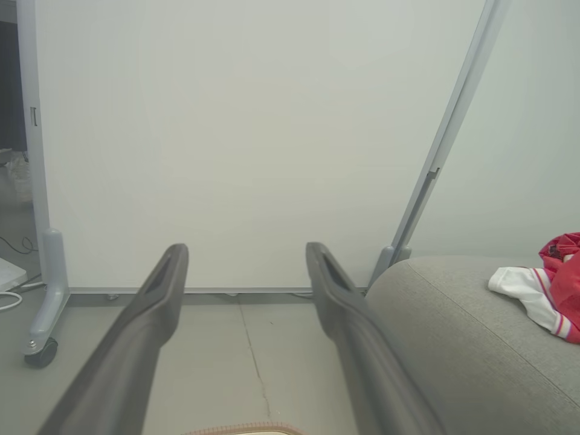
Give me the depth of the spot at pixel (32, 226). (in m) Around 0.972 m.
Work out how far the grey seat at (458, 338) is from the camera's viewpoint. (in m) 0.507 m or so.
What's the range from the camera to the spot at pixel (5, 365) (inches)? That's 20.4 in.
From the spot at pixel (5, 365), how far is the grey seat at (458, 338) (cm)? Estimated: 84.9 cm.
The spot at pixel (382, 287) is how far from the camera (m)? I'd estimate 0.679 m.
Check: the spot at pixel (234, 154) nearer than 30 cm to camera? no
